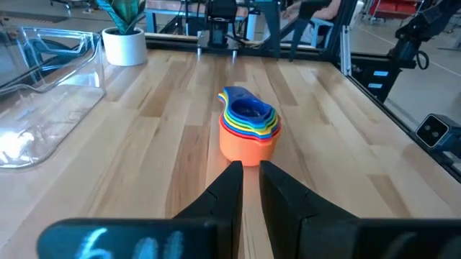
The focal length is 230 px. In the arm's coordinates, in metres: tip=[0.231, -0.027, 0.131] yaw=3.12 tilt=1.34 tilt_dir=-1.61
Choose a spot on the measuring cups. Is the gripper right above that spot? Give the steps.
Measuring cups: pixel (249, 133)
Going straight down, the gripper lands: below the picture
Error right in the picture ≈ 0.016 m
Error up in the picture ≈ 0.156 m
Picture right, in the arm's axes = (cos(yaw), sin(yaw)) = (cos(3.12), sin(3.12)) = (-1.000, 0.022)
Picture up, in the arm's axes = (-sin(yaw), cos(yaw)) = (-0.022, -1.000)
Move = error right · picture right + error up · picture up = 0.016 · (-1.000, 0.022) + 0.156 · (-0.022, -1.000) = (-0.019, -0.156) m
Goal = tip + move = (0.231, -0.027) + (-0.019, -0.156) = (0.212, -0.183) m
Length of the move = √((-0.019)² + (-0.156)²) = 0.157 m
Lined up (within 0.02 m)? 0.157 ≥ 0.02, so no
